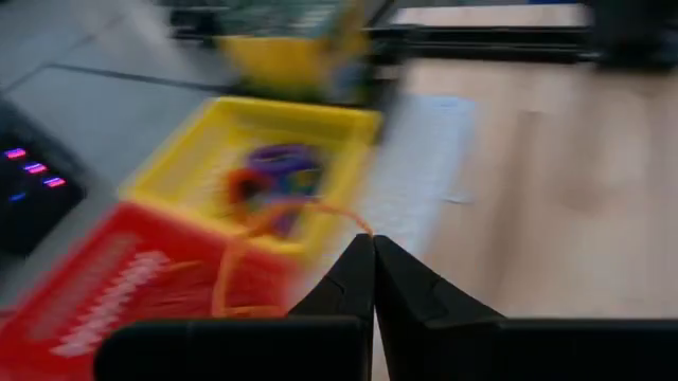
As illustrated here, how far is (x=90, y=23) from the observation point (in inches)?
152.64

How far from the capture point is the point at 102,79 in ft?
10.196

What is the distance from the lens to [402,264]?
83 mm

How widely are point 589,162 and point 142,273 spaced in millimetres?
457

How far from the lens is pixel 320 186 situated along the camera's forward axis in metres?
0.256

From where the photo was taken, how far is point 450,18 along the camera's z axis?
64.0cm

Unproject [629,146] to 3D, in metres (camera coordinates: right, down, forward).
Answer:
(0.329, -0.054, 0.388)

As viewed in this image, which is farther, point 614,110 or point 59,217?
point 59,217

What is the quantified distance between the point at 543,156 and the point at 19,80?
476.5 cm

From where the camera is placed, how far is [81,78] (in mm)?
3250

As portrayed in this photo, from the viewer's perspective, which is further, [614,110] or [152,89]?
[152,89]

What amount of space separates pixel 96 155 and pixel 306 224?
2707mm

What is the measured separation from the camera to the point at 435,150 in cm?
27.0

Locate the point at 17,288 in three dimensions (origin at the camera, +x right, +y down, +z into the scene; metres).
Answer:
(-1.617, 0.473, 1.694)

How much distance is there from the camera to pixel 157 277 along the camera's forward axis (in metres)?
0.235

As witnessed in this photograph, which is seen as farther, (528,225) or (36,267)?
(36,267)

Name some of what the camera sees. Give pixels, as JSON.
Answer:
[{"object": "orange rubber band", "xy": [238, 264]}]

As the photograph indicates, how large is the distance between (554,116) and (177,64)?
3.156 metres
